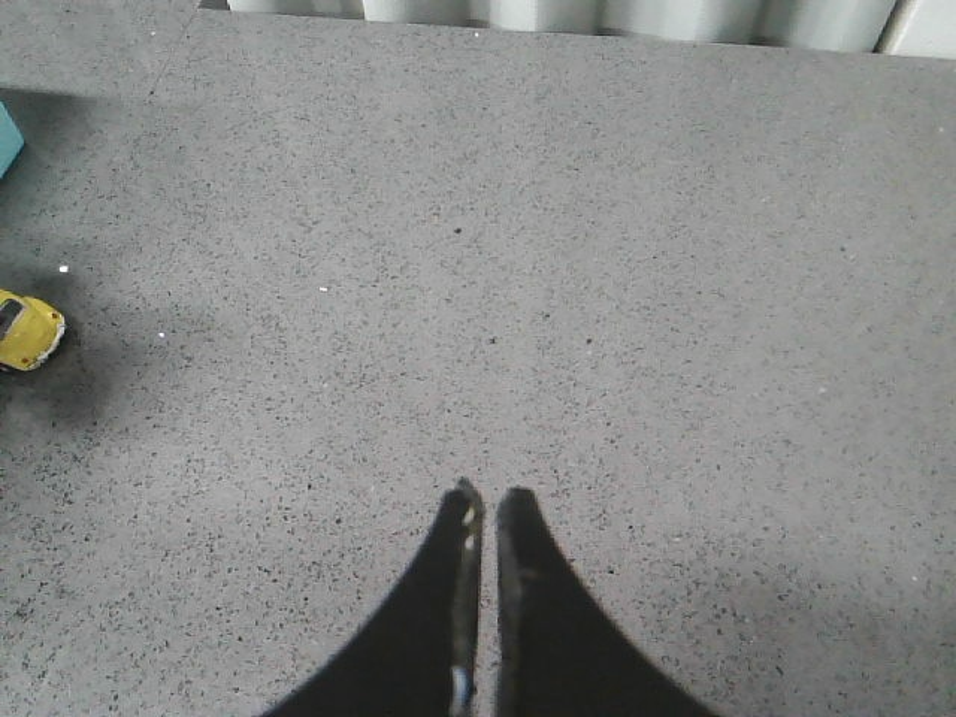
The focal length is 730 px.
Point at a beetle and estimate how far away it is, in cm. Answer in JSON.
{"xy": [27, 333], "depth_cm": 43.9}
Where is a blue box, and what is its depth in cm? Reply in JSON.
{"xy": [8, 138], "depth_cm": 54.2}
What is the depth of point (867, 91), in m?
0.554
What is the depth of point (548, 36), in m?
0.605
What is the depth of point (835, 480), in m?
0.403
